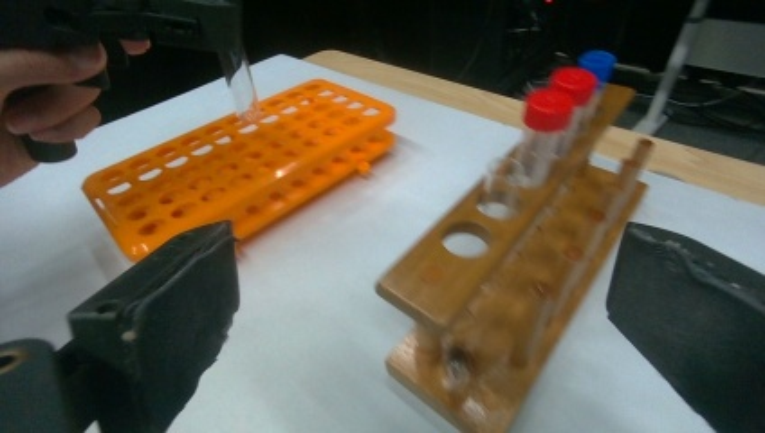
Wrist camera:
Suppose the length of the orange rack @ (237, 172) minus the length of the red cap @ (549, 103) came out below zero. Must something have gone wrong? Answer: yes
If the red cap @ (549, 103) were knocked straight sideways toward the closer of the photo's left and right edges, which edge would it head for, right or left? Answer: right
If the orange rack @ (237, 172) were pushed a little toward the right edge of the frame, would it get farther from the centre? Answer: no
